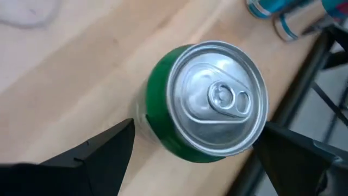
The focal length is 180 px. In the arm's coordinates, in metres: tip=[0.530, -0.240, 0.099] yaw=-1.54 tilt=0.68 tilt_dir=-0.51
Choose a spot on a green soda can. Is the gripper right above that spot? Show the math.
Green soda can: pixel (204, 103)
Spot straight below the gripper: (190, 128)
Offset right in the image: about -0.008 m (measured parallel to the ground, though from here the point appears right of the landing spot)
Offset up in the image: about 0.010 m
Image right, in the arm's axes = (cos(yaw), sin(yaw)) = (cos(-1.54), sin(-1.54)) = (0.031, -1.000)
Image up, in the arm's axes = (-sin(yaw), cos(yaw)) = (1.000, 0.031)
Move = offset right * image right + offset up * image up = -0.008 * (0.031, -1.000) + 0.010 * (1.000, 0.031) = (0.010, 0.008) m
New position = tip + move = (0.530, -0.240) + (0.010, 0.008) = (0.540, -0.232) m
Length of the move = sqrt(0.010^2 + 0.008^2) = 0.013 m
Lined up (within 0.02 m)? 0.013 < 0.02, so yes
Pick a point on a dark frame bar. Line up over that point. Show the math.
Dark frame bar: pixel (304, 65)
Spot straight below the gripper: (190, 128)
Offset right in the image: about 0.246 m
Offset up in the image: about 0.106 m
Image right, in the arm's axes = (cos(yaw), sin(yaw)) = (cos(-1.54), sin(-1.54)) = (0.031, -1.000)
Image up, in the arm's axes = (-sin(yaw), cos(yaw)) = (1.000, 0.031)
Move = offset right * image right + offset up * image up = 0.246 * (0.031, -1.000) + 0.106 * (1.000, 0.031) = (0.114, -0.243) m
New position = tip + move = (0.530, -0.240) + (0.114, -0.243) = (0.644, -0.483) m
Length of the move = sqrt(0.114^2 + (-0.243)^2) = 0.268 m
Lined up before the move (within 0.02 m)? 0.268 >= 0.02, so no
